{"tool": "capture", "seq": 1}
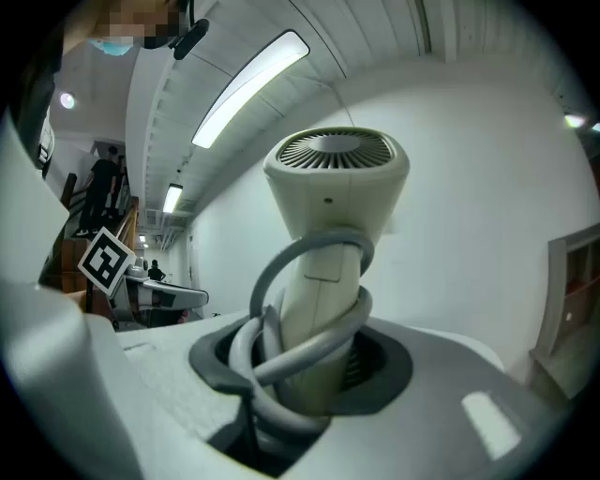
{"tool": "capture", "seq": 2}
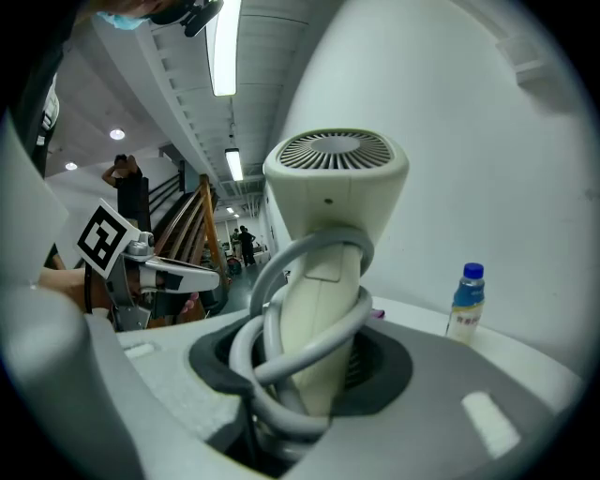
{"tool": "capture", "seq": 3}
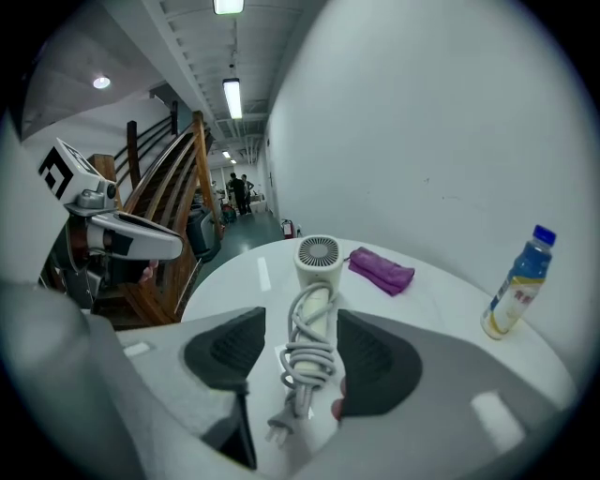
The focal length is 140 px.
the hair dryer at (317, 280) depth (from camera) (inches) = 7.2
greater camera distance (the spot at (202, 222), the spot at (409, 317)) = spot at (202, 222)
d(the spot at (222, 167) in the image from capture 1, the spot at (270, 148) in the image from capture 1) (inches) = 45.2
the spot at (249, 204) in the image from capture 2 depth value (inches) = 172.8
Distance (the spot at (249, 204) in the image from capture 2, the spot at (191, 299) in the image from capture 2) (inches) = 182.6
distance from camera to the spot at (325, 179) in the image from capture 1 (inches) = 2.4
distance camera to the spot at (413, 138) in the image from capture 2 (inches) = 11.9
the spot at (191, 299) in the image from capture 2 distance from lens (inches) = 6.8
